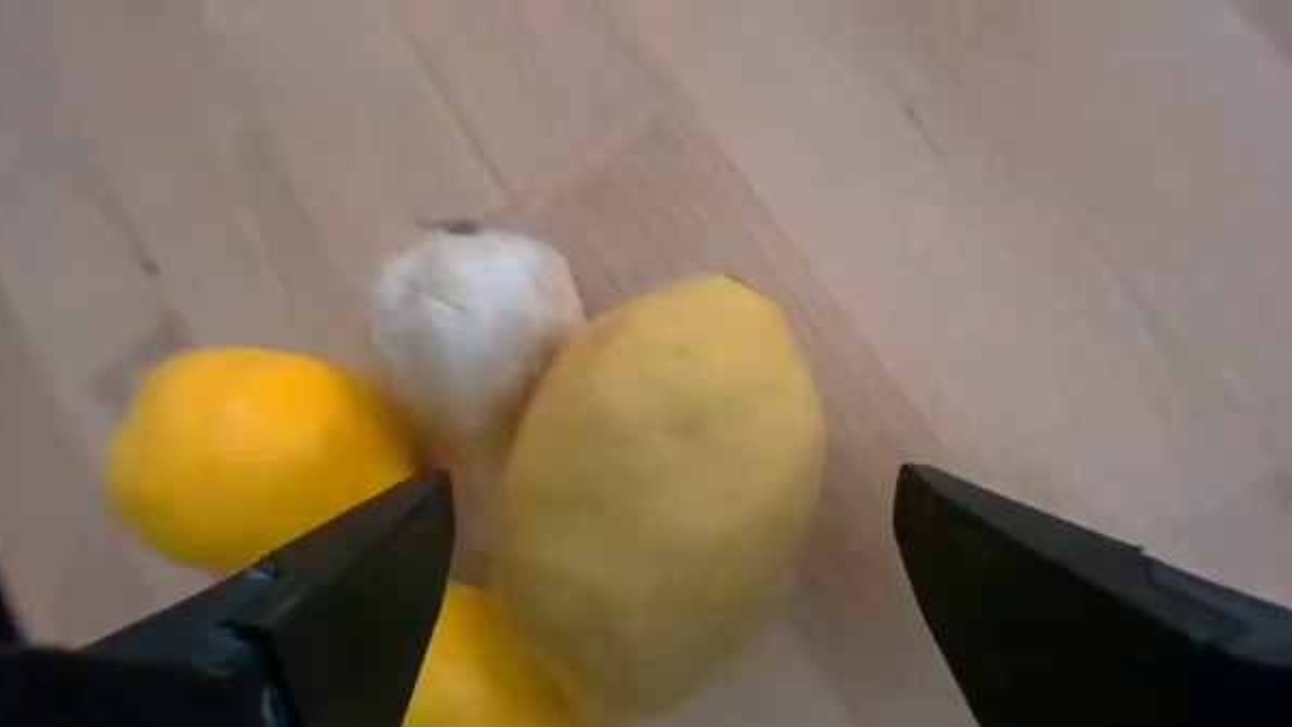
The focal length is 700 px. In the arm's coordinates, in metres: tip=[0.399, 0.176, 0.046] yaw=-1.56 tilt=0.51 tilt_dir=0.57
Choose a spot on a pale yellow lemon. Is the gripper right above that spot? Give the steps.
Pale yellow lemon: at (658, 485)
Spot straight below the gripper: (669, 507)
Error right in the picture ≈ -0.001 m
Error up in the picture ≈ 0.004 m
Picture right, in the arm's axes = (cos(yaw), sin(yaw)) = (cos(-1.56), sin(-1.56)) = (0.011, -1.000)
Picture up, in the arm's axes = (-sin(yaw), cos(yaw)) = (1.000, 0.011)
Move = error right · picture right + error up · picture up = -0.001 · (0.011, -1.000) + 0.004 · (1.000, 0.011) = (0.004, 0.001) m
New position = tip + move = (0.399, 0.176) + (0.004, 0.001) = (0.403, 0.177) m
Distance to move = √(0.004² + 0.001²) = 0.004 m
Lined up (within 0.02 m)? 0.004 < 0.02, so yes
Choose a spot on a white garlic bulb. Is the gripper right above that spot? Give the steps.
White garlic bulb: at (471, 323)
Spot straight below the gripper: (669, 507)
Error right in the picture ≈ -0.038 m
Error up in the picture ≈ 0.031 m
Picture right, in the arm's axes = (cos(yaw), sin(yaw)) = (cos(-1.56), sin(-1.56)) = (0.011, -1.000)
Picture up, in the arm's axes = (-sin(yaw), cos(yaw)) = (1.000, 0.011)
Move = error right · picture right + error up · picture up = -0.038 · (0.011, -1.000) + 0.031 · (1.000, 0.011) = (0.031, 0.038) m
New position = tip + move = (0.399, 0.176) + (0.031, 0.038) = (0.430, 0.214) m
Distance to move = √(0.031² + 0.038²) = 0.049 m
Lined up (within 0.02 m)? 0.049 ≥ 0.02, so no
